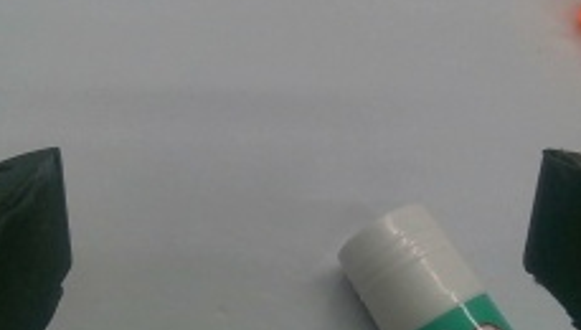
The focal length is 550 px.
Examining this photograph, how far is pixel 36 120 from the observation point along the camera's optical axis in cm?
16.3

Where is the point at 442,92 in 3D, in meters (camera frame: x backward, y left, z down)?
(-0.196, -0.052, -0.025)

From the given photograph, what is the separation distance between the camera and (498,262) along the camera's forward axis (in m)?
0.161

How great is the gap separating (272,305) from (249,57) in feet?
0.293

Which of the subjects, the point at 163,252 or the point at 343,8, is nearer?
the point at 163,252

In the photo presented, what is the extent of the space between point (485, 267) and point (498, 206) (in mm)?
22

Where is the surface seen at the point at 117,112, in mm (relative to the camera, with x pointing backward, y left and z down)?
(-169, 54, -16)

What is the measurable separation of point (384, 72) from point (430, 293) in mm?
94

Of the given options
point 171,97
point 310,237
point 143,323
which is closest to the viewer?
point 143,323

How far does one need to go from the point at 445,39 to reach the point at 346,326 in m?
0.120

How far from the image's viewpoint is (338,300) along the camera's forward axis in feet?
0.480

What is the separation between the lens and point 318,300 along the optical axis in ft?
0.477

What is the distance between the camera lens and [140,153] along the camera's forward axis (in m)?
0.162

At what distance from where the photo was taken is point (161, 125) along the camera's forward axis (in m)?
0.169

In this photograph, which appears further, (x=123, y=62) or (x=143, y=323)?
(x=123, y=62)

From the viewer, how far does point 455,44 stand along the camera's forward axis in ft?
0.695

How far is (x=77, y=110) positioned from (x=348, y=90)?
89mm

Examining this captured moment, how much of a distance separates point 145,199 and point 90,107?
0.126 feet

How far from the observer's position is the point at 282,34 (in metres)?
0.201

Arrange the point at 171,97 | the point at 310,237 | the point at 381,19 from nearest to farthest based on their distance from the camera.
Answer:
the point at 310,237 → the point at 171,97 → the point at 381,19

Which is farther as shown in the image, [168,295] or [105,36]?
[105,36]

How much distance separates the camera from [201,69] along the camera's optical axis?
0.185 meters

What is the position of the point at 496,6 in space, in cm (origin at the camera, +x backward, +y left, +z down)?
(-22.9, -8.2, -6.4)
